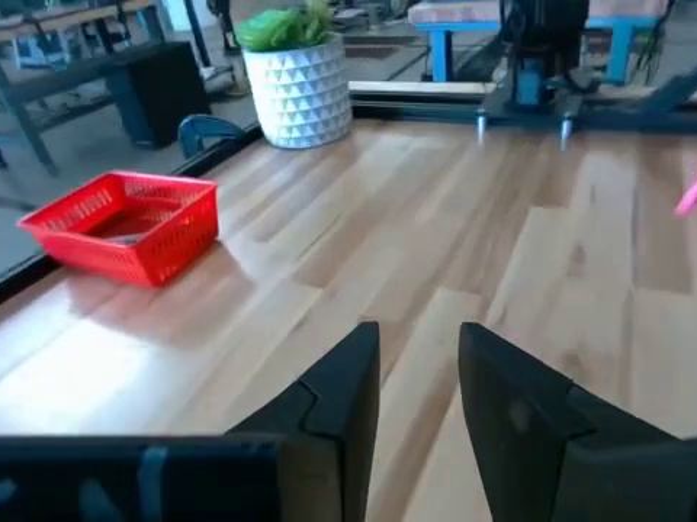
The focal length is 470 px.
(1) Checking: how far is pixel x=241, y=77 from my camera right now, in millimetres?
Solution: 4137 millimetres
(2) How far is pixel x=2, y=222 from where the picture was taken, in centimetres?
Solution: 269.1 centimetres
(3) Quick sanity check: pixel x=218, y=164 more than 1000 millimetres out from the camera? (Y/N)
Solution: N
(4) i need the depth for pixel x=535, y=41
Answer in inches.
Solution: 21.5 inches
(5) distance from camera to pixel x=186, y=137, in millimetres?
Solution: 684 millimetres
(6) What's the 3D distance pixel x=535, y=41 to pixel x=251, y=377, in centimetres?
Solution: 49.9 centimetres
